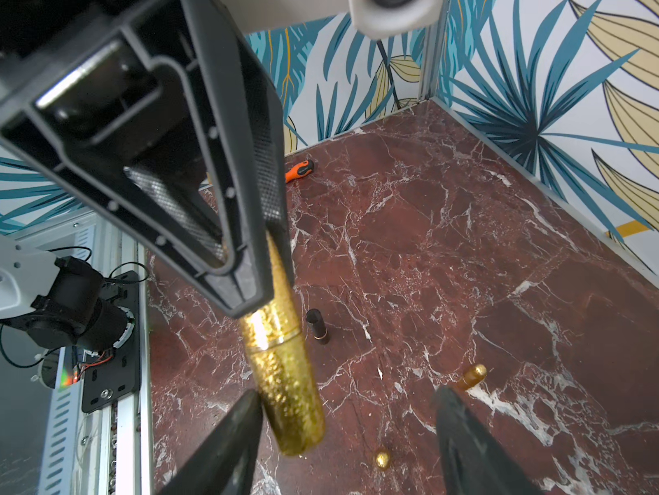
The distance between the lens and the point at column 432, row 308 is 16.0 inches.
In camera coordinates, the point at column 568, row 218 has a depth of 17.7 inches.
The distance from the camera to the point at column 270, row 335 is 3.5 inches.
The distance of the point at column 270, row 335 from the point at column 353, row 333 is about 13.1 inches.
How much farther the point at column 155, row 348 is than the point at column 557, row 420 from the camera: 4.9 inches.
